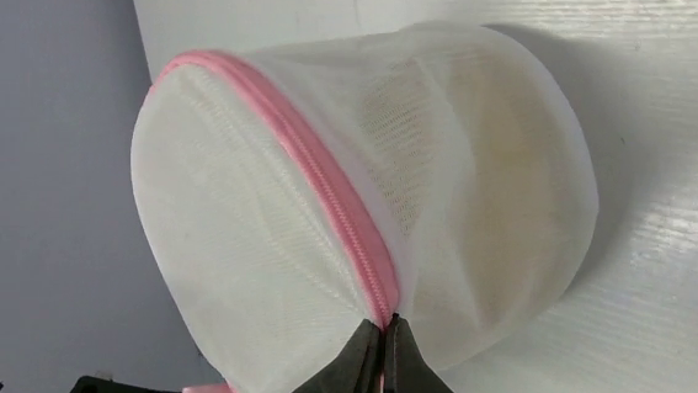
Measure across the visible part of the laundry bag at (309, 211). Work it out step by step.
Actual size ≈ 20.7 cm
Endpoints: (152, 247), (586, 150)
Size in pixels = sqrt((586 - 152)^2 + (247 - 150)^2) = 445 px
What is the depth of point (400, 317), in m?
0.139
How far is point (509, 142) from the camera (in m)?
0.206
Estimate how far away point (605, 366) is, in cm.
26.2
